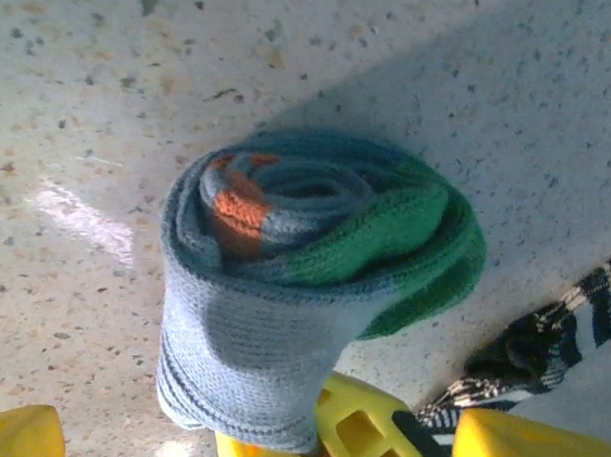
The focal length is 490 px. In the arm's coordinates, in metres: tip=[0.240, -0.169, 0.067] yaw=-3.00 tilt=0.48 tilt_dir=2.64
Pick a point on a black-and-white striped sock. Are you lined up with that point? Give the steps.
Black-and-white striped sock: at (571, 318)
Spot straight below the gripper: (234, 382)
Offset right in the picture ~ 0.181 m
Offset up in the picture ~ -0.098 m (measured in the arm's xy plane; from this camera angle, the point appears above the landing spot)
Picture right, in the arm's axes = (cos(yaw), sin(yaw)) = (cos(-3.00), sin(-3.00)) = (-0.990, -0.141)
Picture up, in the arm's axes = (-sin(yaw), cos(yaw)) = (0.141, -0.990)
Move = offset right * picture right + offset up * picture up = 0.181 * (-0.990, -0.141) + (-0.098) * (0.141, -0.990) = (-0.193, 0.071) m
New position = tip + move = (0.240, -0.169) + (-0.193, 0.071) = (0.047, -0.098) m
Length of the move = sqrt((-0.193)**2 + 0.071**2) = 0.206 m
Lined up (within 0.02 m)? 0.206 >= 0.02, so no
